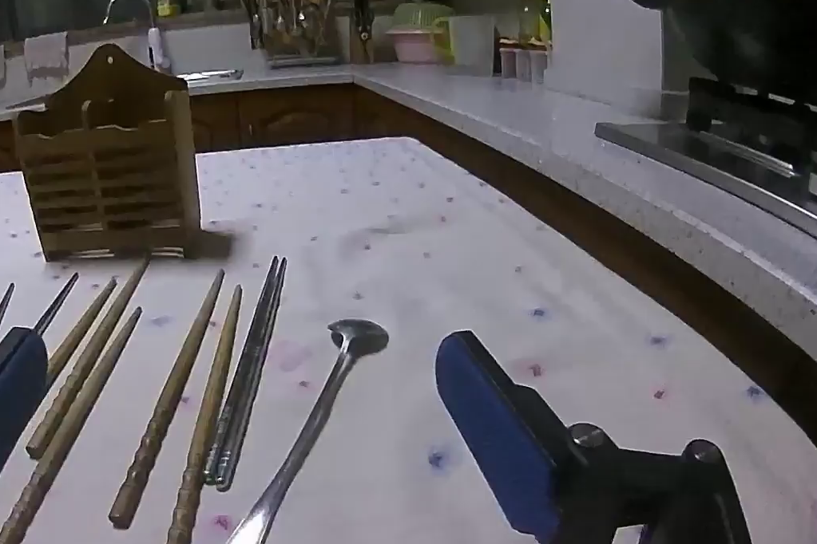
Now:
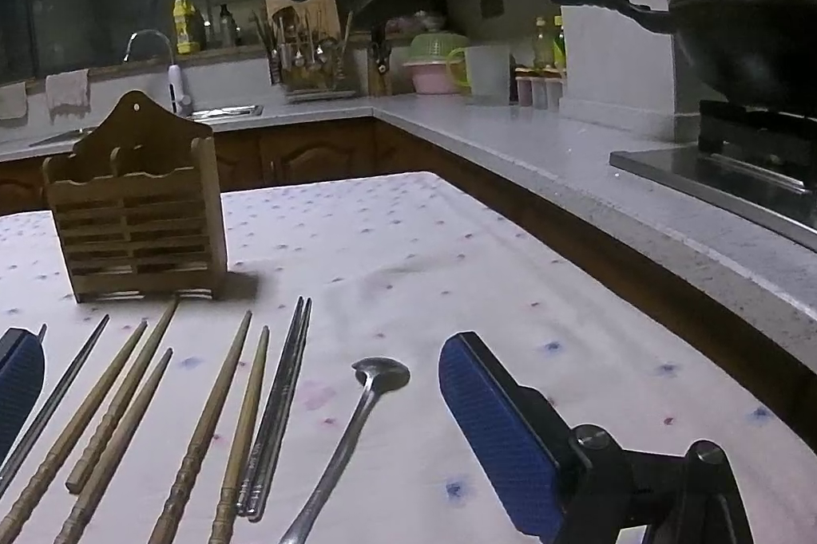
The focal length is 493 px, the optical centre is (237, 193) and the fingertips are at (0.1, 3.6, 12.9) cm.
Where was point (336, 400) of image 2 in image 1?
[311, 362]
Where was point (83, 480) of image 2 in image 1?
[44, 444]
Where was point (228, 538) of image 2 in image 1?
[195, 508]
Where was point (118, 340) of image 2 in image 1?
[86, 299]
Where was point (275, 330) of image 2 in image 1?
[248, 289]
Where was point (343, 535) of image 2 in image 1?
[317, 506]
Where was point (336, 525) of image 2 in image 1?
[310, 495]
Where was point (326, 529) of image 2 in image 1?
[299, 499]
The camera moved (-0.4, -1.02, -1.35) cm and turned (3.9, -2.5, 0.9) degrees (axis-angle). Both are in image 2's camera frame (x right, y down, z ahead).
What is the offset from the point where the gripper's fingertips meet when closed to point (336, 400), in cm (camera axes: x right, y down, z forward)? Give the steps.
Match in image 1: (311, 362)
Lens distortion: too large to triangulate
Estimated depth ≈ 26.2 cm
Right of the camera ≈ 5.7 cm
Down from the camera ≈ 12.0 cm
From the fingertips = (right, down, depth) − fingertips = (5.7, 12.0, 26.2) − (0.1, 3.6, 12.9) = (5.6, 8.4, 13.3) cm
If I closed now, would that point be between the fingertips? no
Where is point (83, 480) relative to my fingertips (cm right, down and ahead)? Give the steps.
Match in image 1: (44, 444)
Lens distortion: too large to triangulate
Estimated depth ≈ 21.2 cm
Right of the camera ≈ -7.9 cm
Down from the camera ≈ 14.7 cm
From the fingertips = (right, down, depth) − fingertips = (-7.9, 14.7, 21.2) − (0.1, 3.6, 12.9) = (-8.0, 11.1, 8.3) cm
If I closed now, would that point be between the fingertips? no
